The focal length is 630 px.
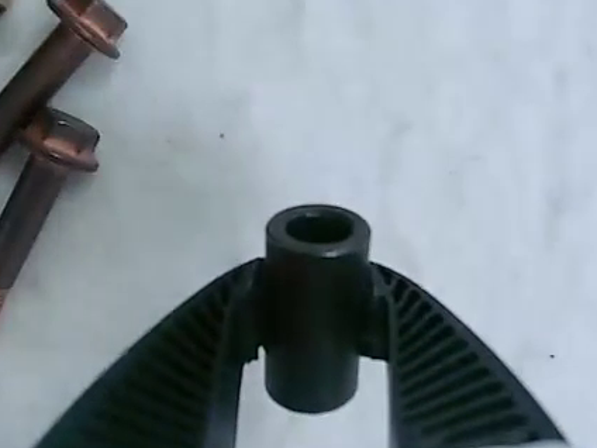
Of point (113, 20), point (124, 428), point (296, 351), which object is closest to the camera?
point (124, 428)

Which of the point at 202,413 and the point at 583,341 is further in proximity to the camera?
the point at 583,341

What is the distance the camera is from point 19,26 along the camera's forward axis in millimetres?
173

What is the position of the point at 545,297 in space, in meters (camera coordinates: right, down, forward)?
(0.067, 0.020, 0.170)

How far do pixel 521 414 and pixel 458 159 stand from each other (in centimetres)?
9.3

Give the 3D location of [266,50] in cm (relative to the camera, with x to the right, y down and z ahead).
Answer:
(-0.9, -4.7, 17.1)

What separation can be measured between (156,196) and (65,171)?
23 mm

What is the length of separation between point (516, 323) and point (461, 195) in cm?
3.8

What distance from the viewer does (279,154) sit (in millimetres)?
172

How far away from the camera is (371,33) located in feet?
0.557

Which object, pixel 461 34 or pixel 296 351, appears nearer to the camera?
pixel 296 351

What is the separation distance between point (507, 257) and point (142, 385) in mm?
109

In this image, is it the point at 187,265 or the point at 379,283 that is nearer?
the point at 379,283

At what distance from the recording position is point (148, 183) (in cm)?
17.3

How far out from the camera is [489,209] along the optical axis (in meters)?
0.170

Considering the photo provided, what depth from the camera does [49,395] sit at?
17.5 cm

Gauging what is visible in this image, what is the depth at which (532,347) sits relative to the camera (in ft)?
0.560

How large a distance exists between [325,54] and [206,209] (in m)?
0.053

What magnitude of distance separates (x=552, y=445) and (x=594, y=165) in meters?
0.109

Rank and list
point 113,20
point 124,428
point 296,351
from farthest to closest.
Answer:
point 113,20
point 296,351
point 124,428

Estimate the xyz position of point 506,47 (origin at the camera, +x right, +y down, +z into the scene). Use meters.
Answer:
(0.057, -0.048, 0.169)

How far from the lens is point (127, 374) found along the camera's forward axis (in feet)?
0.329

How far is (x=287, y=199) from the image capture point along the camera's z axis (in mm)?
172
